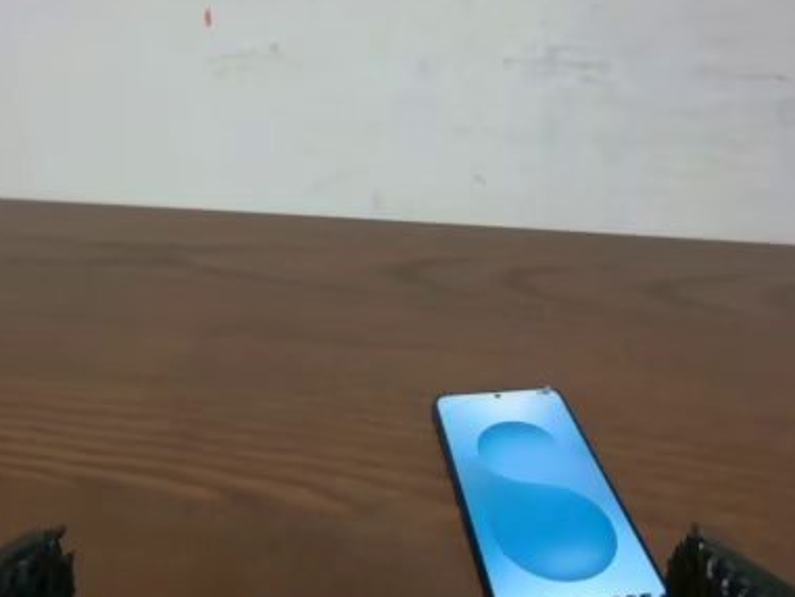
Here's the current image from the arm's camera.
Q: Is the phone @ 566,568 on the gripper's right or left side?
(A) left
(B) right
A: B
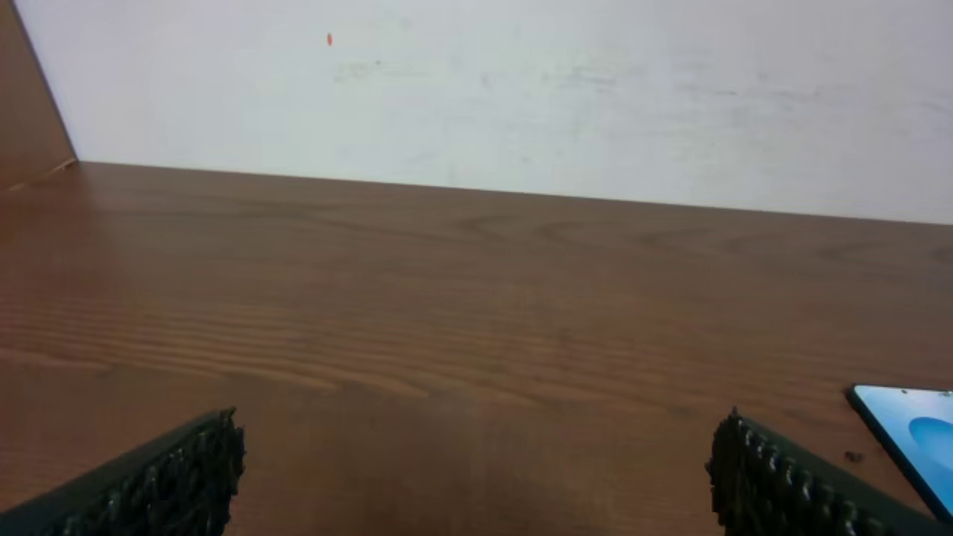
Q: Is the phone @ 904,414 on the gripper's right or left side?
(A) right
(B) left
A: A
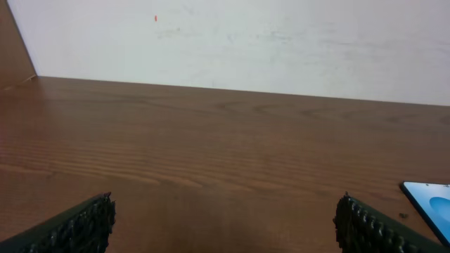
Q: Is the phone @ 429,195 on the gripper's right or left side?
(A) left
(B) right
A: B
